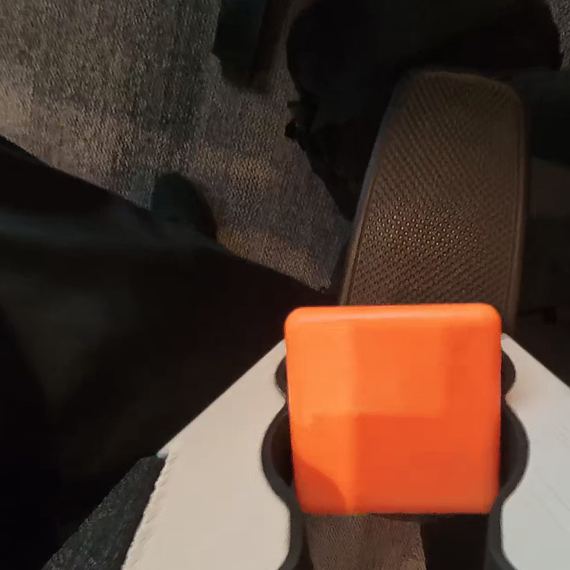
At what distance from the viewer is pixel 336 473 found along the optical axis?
93 millimetres

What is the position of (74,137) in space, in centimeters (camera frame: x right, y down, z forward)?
(-35.6, -24.0, 111.1)

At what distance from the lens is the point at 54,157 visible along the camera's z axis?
112.4 cm

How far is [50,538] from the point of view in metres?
0.194

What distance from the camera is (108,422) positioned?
0.225m

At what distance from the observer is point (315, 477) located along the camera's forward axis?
0.310 ft

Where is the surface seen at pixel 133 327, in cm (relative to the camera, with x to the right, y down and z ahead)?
(-6.6, 2.5, 25.8)

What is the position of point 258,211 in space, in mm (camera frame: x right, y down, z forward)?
(-33, -117, 1017)

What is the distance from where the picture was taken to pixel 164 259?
0.306 m

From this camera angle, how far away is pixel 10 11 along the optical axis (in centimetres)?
113.2

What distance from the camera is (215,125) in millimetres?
1036

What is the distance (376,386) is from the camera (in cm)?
9.2
